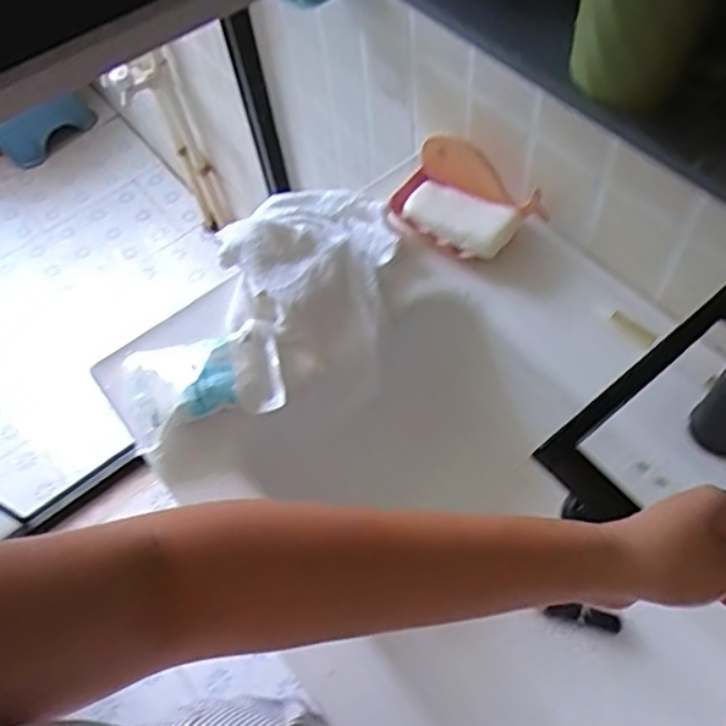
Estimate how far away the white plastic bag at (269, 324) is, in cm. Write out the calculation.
Edges: (125, 394), (397, 233)
Real span ≈ 31.7 cm
Span in the image = √((397 − 125)² + (394 − 233)²) = 316 px
Focal length ≈ 690 px
Distance = focal length × real span / span in the image = 690 × 31.7 / 316 = 69.2 cm
